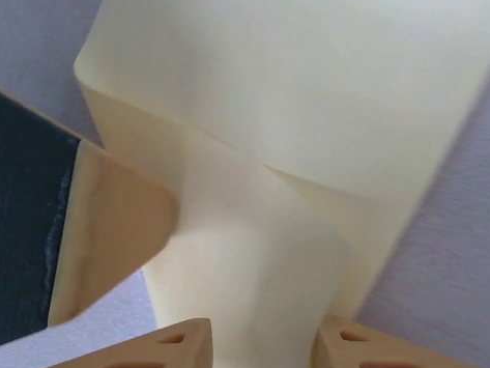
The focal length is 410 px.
**Question:** Is the sheet located at (325,66) located on the left relative to the gripper in this image?
**Answer:** no

**Question:** Estimate how much forward motion is left before the fingertips draw even with the sheet located at (325,66). Reply in plain English.
**Answer:** That'd be 26 millimeters.

**Question:** The sheet located at (325,66): how far above or below the gripper axis, as the wrist camera sees it? Reply in plain English.
**Answer:** Approximately 56 millimeters up.

